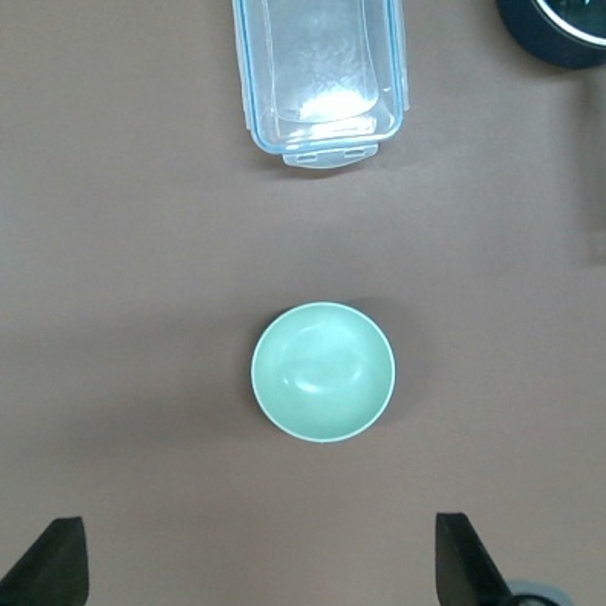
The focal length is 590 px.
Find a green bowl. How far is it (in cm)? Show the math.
Pixel: (322, 357)
Edge pixels: (251, 372), (394, 372)
Span in the image = 394 - 251 = 143 px
Real span ≈ 13.8 cm
Depth = focal length · real span / span in the image = 590 · 13.8 / 143 = 56.9 cm
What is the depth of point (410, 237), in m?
0.583
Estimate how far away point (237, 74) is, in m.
0.565
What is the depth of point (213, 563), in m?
0.633
